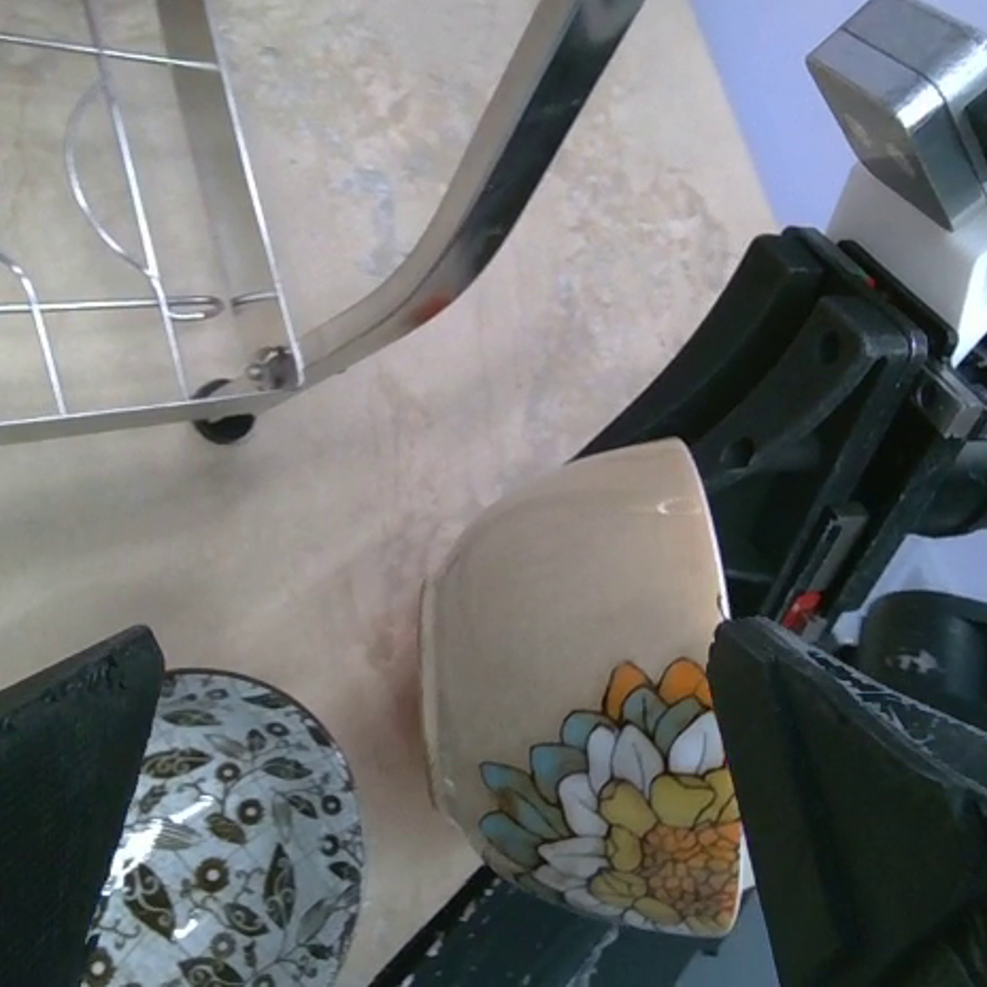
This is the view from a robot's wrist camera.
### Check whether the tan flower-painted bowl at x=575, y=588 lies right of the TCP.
Yes

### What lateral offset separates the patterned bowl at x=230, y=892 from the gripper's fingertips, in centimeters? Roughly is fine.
8 to the left

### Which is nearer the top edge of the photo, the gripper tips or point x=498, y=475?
Point x=498, y=475

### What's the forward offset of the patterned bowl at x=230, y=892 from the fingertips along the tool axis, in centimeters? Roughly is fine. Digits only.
2

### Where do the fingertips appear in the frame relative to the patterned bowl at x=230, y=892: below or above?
Above

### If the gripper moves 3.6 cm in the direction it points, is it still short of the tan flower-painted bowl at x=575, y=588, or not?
No

